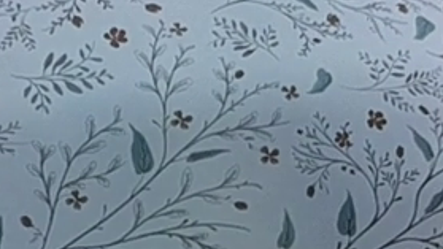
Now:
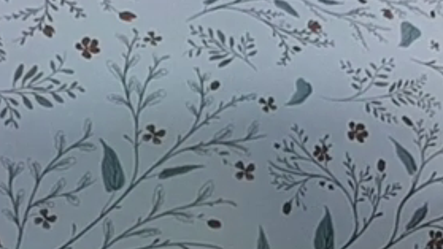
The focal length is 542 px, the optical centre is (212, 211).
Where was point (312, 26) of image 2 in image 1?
[330, 19]
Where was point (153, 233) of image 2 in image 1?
[181, 214]
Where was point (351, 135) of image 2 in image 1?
[371, 123]
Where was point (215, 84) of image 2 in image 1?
[239, 73]
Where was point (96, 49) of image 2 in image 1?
[123, 39]
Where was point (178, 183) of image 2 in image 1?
[205, 166]
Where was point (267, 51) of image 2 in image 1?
[288, 42]
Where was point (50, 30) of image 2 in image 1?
[78, 21]
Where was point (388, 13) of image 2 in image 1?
[403, 8]
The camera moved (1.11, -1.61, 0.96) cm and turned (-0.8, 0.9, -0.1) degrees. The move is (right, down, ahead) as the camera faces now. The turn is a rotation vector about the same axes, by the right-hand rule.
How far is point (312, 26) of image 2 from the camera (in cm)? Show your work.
Match in image 1: (330, 19)
Lens distortion: too large to triangulate
Estimated depth ≈ 40.0 cm
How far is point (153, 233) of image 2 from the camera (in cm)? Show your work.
Match in image 1: (181, 214)
Lens distortion: small
With the camera's turn undone = (181, 214) rotated by (0.8, -0.9, 0.1) degrees = (172, 206)
Disparity in y = 206 - 233 = -27 px
Pixels from centre = 206 - 211 = -5 px
Depth = (focal length × move down - pixels from centre × move ahead) / disparity = (542 × (-1.61) - (-5) × 0.96) / (-27) = (-872.62 - (-4.8)) / (-27) = -867.82 / (-27) = 32.1 cm
